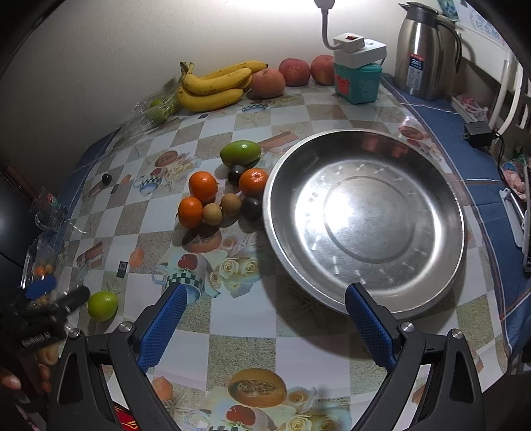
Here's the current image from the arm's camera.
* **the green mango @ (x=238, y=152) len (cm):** 5.5
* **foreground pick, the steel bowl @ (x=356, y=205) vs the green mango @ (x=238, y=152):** steel bowl
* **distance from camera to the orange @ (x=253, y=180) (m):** 0.222
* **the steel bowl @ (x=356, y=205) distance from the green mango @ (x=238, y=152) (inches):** 6.4
